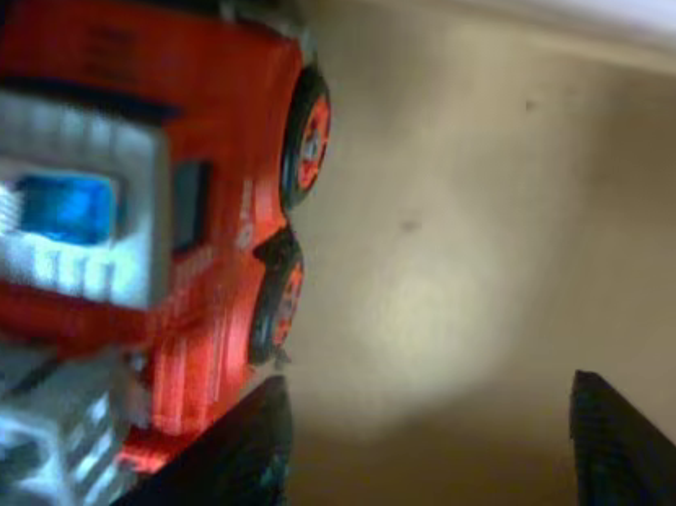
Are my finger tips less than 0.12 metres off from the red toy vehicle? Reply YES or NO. YES.
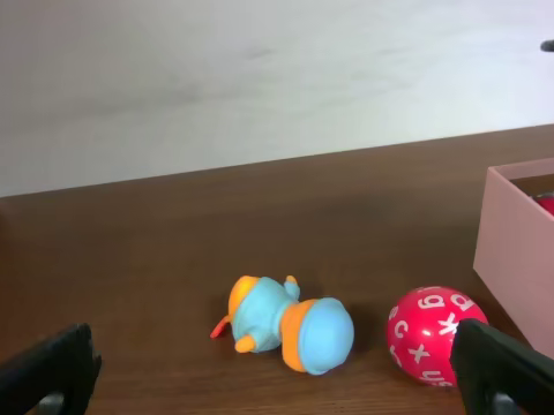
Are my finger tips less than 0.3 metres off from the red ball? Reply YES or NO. YES.
